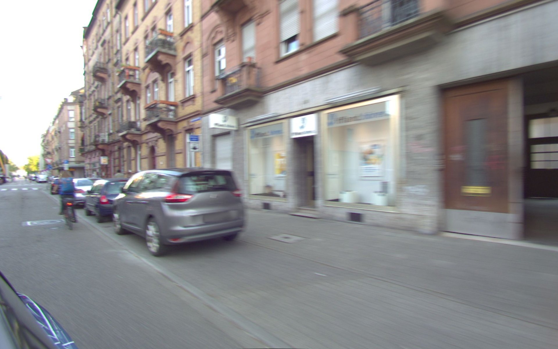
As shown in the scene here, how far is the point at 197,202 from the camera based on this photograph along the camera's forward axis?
5112mm

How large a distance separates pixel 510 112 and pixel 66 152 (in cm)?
6944

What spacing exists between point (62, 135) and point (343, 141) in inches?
2904

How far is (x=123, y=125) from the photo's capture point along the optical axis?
21.3 metres

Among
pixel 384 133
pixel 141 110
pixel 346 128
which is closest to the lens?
pixel 384 133

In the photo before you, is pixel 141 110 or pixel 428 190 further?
pixel 141 110

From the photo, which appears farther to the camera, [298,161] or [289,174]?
[289,174]

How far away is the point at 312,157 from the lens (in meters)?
9.69

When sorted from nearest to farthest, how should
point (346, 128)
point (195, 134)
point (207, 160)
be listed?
point (346, 128)
point (207, 160)
point (195, 134)

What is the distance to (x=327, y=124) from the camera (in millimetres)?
8150

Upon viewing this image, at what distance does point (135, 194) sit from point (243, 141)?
18.1 feet

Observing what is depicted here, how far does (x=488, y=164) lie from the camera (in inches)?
222

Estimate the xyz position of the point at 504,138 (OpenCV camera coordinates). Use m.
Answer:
(4.30, -0.63, 5.41)

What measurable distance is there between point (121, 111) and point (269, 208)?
2114 cm

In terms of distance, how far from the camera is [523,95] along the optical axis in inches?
206

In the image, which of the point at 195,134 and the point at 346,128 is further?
the point at 195,134

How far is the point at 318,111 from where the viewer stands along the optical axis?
827 cm

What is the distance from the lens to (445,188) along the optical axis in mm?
6125

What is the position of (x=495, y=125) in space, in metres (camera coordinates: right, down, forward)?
(4.19, -0.89, 5.50)

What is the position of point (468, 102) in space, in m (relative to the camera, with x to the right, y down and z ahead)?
(3.88, -1.38, 5.81)

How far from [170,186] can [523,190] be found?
6.33 meters

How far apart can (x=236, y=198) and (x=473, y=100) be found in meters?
5.04

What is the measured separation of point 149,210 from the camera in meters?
5.49
